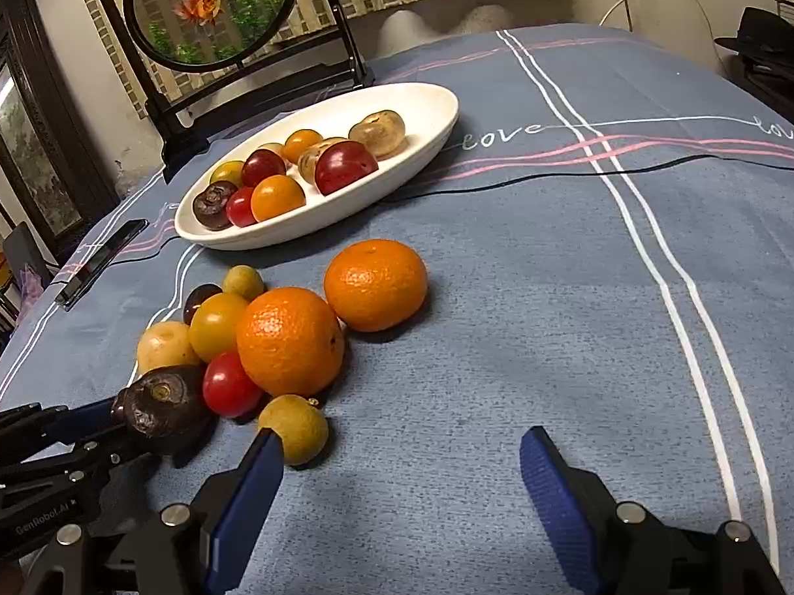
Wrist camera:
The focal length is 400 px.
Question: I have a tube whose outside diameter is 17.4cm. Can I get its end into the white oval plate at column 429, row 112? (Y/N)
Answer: Y

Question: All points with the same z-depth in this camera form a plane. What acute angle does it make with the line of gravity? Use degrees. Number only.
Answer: 42

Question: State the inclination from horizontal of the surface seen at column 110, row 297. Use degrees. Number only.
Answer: 0

